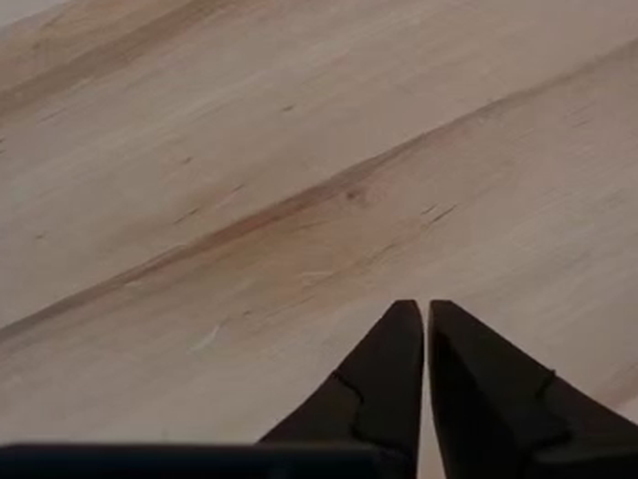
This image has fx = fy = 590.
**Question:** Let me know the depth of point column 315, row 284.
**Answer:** 225 mm.

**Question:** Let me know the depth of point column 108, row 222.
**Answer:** 214 mm.

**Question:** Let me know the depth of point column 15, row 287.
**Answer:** 212 mm.

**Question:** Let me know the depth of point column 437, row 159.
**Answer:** 226 mm.

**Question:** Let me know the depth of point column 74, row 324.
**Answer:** 215 mm.

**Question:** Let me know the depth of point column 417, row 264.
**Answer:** 229 mm.

